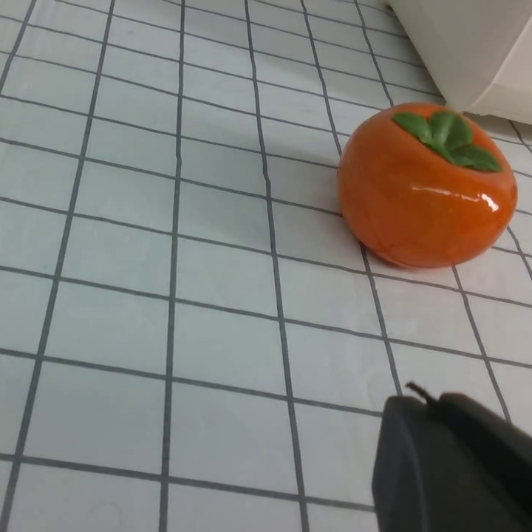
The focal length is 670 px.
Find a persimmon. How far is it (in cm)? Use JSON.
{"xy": [426, 185], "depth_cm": 27.5}
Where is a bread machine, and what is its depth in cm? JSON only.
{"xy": [525, 52], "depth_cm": 37.4}
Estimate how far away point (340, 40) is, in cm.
47.1
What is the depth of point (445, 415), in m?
0.106
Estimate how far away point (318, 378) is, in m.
0.252
